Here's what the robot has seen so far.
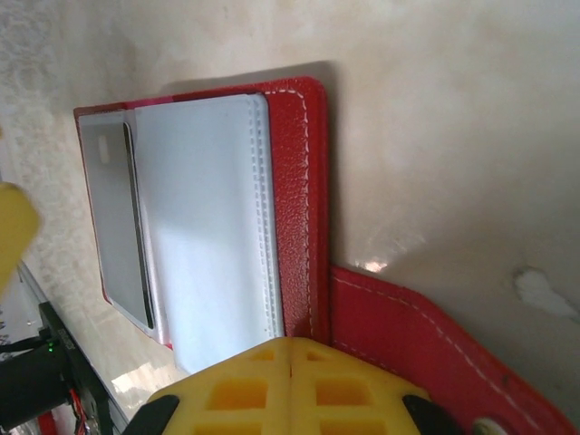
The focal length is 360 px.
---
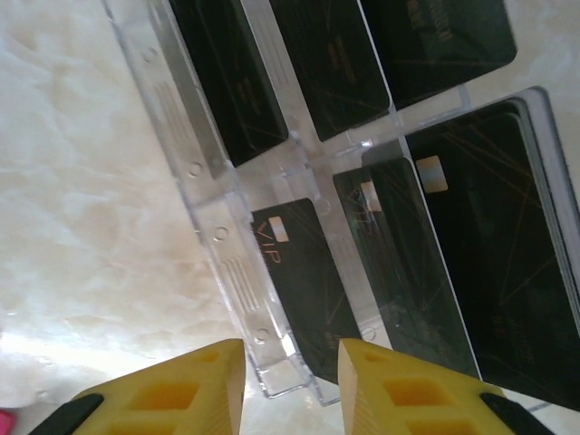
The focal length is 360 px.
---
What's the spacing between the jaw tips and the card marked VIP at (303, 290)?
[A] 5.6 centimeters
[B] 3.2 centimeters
[A]
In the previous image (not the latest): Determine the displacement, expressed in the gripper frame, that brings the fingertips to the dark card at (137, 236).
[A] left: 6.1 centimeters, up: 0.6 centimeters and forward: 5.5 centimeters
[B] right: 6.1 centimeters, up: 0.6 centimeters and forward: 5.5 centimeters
[A]
